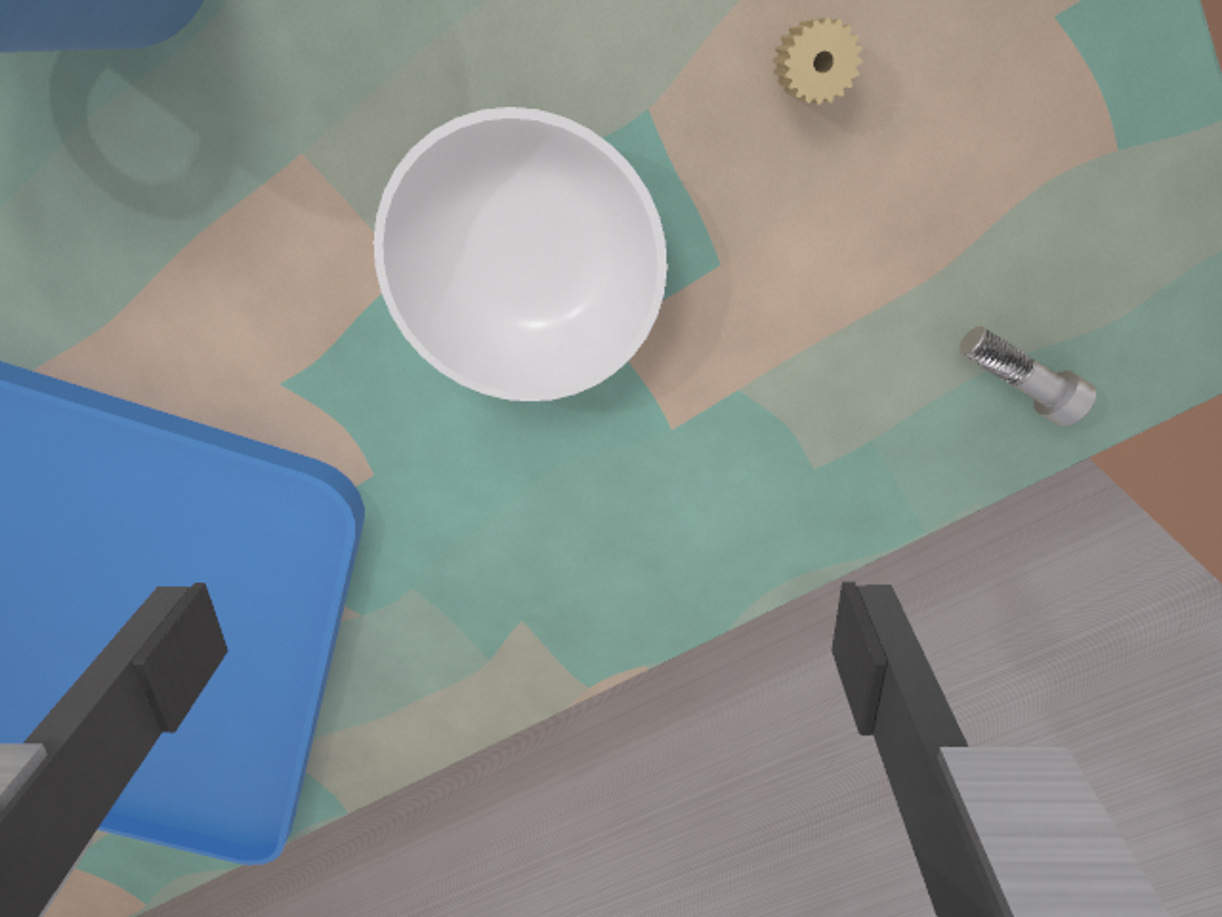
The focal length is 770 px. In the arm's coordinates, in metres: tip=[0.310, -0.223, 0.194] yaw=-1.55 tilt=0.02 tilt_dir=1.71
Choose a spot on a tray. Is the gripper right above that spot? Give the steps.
Tray: pixel (174, 520)
Spot straight below the gripper: (586, 313)
Offset right in the picture: about -0.184 m
Offset up in the picture: about -0.094 m
Picture right, in the arm's axes = (cos(yaw), sin(yaw)) = (cos(-1.55), sin(-1.55)) = (0.021, -1.000)
Picture up, in the arm's axes = (-sin(yaw), cos(yaw)) = (1.000, 0.021)
Move = offset right * picture right + offset up * picture up = -0.184 * (0.021, -1.000) + (-0.094) * (1.000, 0.021) = (-0.098, 0.182) m
Goal = tip + move = (0.310, -0.223) + (-0.098, 0.182) = (0.212, -0.041) m
Distance to move = sqrt((-0.098)^2 + 0.182^2) = 0.207 m
Lined up (within 0.02 m)? 0.207 >= 0.02, so no
